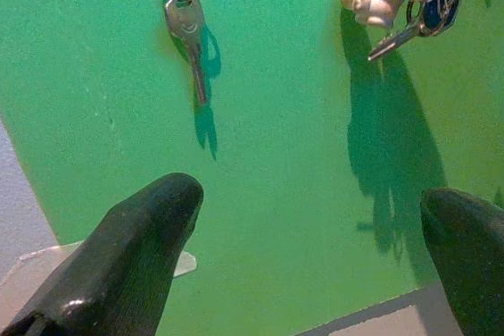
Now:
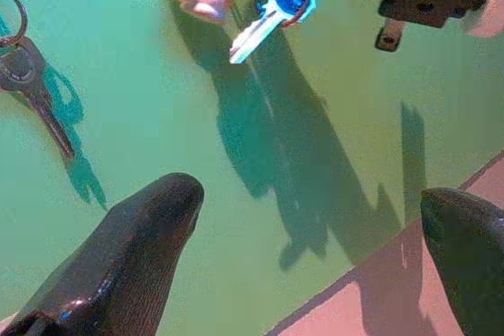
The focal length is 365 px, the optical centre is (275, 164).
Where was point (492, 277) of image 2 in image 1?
on the gripper
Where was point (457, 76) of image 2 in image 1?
out of view
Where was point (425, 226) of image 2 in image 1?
on the gripper
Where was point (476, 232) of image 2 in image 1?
on the gripper
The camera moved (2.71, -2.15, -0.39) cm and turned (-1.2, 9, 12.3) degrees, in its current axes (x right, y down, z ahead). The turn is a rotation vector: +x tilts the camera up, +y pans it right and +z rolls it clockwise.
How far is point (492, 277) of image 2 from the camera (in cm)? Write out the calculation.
Match in image 1: it moves with the camera, so can't triangulate
Depth by eye ≈ 7.2 cm
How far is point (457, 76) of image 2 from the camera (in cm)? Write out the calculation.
Match in image 1: out of view, so can't triangulate
Depth by eye ≈ 36.3 cm
